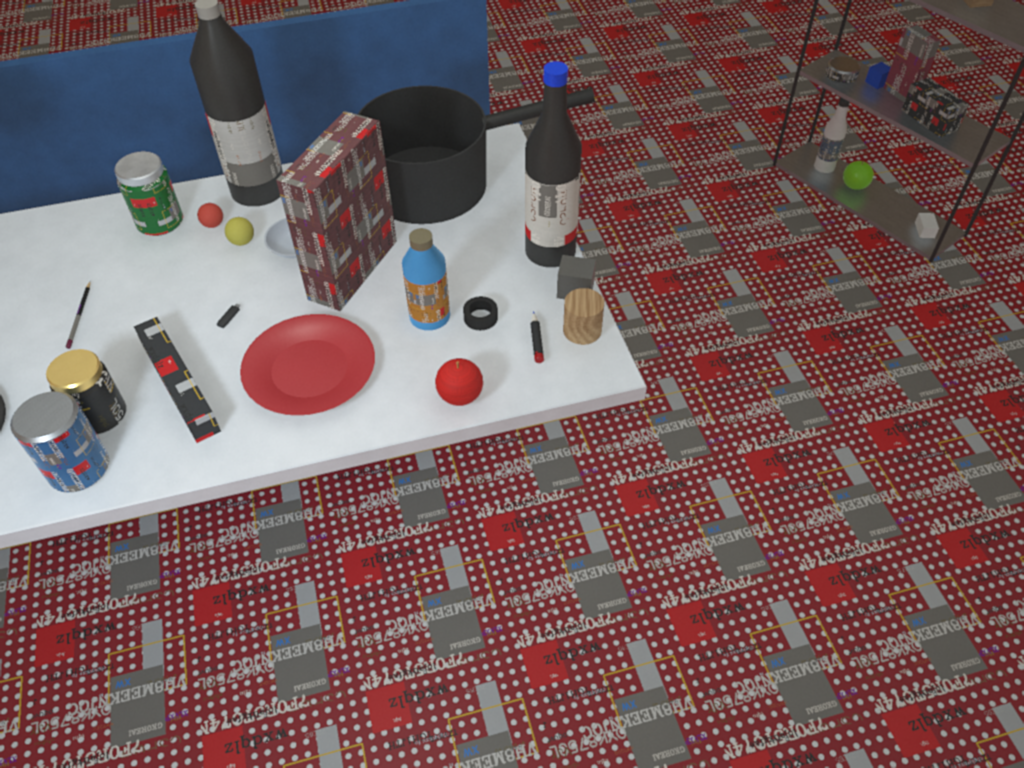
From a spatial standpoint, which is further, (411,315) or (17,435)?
(411,315)

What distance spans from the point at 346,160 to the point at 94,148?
749 mm

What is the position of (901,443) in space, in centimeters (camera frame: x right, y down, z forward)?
(90.0, 13.7, 211.1)

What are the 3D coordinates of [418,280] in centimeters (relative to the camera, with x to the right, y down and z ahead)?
(-12.2, -13.5, 118.9)

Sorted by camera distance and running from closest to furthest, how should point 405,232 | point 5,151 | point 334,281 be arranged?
1. point 334,281
2. point 405,232
3. point 5,151

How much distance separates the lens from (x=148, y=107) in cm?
163.0

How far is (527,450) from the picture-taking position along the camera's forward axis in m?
2.11

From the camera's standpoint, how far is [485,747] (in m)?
1.69

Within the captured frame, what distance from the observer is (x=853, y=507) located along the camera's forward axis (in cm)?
200.3

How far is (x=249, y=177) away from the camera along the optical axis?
54.75 inches

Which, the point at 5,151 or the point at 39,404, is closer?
the point at 39,404

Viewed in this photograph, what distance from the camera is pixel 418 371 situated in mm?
1215

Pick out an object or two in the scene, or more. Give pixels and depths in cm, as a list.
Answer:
- plate (307, 364): 122.0 cm

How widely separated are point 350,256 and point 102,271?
1.275ft

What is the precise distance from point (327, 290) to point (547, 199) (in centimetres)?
32.7

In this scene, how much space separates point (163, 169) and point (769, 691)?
1.41 m

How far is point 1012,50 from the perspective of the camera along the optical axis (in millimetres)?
3159

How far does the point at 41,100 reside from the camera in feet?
5.15
